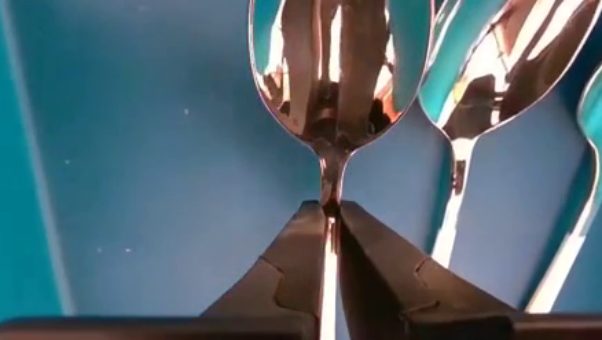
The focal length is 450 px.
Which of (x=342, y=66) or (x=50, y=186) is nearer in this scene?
(x=342, y=66)

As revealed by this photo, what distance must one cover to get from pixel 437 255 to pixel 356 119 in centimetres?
5.8

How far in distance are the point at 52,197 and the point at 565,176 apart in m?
0.143

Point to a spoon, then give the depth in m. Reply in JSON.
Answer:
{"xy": [338, 28], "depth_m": 0.087}

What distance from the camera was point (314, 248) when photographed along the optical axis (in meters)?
0.079

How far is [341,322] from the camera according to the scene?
14.2 cm

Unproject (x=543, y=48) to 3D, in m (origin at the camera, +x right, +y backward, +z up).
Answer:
(0.052, -0.095, 0.026)

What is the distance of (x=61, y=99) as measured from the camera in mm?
113

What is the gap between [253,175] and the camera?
0.123 m

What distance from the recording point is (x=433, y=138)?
120 mm

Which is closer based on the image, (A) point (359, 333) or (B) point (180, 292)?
(A) point (359, 333)

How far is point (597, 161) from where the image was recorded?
120mm

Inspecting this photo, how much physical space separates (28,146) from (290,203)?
0.236ft

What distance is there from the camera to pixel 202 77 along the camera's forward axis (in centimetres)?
11.2

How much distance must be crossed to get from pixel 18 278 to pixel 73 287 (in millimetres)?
16

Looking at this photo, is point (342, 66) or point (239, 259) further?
point (239, 259)

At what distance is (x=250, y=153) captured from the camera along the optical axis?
0.395 feet

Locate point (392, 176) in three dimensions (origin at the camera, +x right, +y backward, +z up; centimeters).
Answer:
(2.5, -12.4, -0.2)
